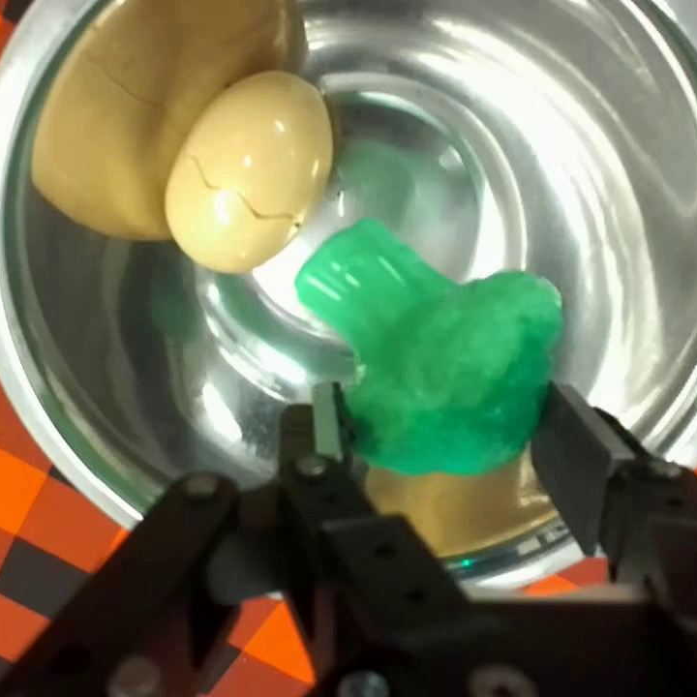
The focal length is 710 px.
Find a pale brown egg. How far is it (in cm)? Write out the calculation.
Location: (249, 175)
Endpoints: (192, 258), (308, 83)
Span in the image = sqrt((308 - 192)^2 + (258 - 83)^2) = 210 px
Actual span ≈ 6.1 cm
Depth = focal length * actual span / span in the image = 710 * 6.1 / 210 = 20.6 cm
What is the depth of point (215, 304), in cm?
25.1
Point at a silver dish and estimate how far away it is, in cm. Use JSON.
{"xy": [562, 122], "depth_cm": 19.5}
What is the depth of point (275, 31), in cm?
20.2
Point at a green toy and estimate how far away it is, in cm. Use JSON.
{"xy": [450, 342], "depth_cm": 15.2}
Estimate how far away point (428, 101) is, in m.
0.22
